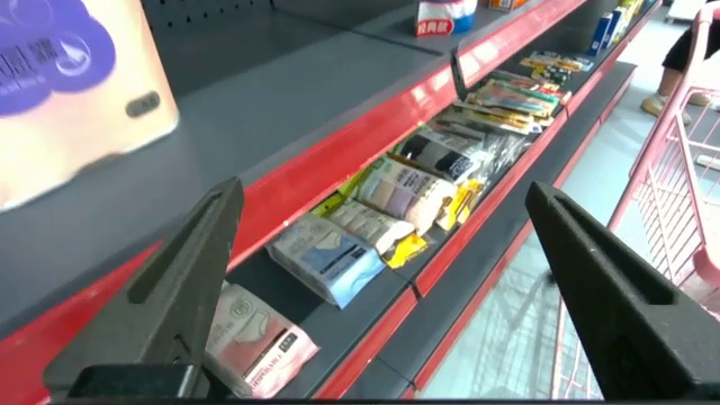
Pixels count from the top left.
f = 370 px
Query: Which of these two is further from the camera: the spot at pixel (348,258), the spot at pixel (424,39)? Use a full sentence.
Result: Checking the spot at pixel (348,258) against the spot at pixel (424,39), the farther from the camera turns out to be the spot at pixel (348,258).
Query: What distance separates the spot at pixel (156,200) from the spot at pixel (317,277)? Use a full sentence.
Result: A string stretched from the spot at pixel (156,200) to the spot at pixel (317,277) would measure 16.8 inches.
Query: please estimate depth for the spot at pixel (443,42)
Use a full sentence.
Result: From the lens, the spot at pixel (443,42) is about 16.7 inches away.
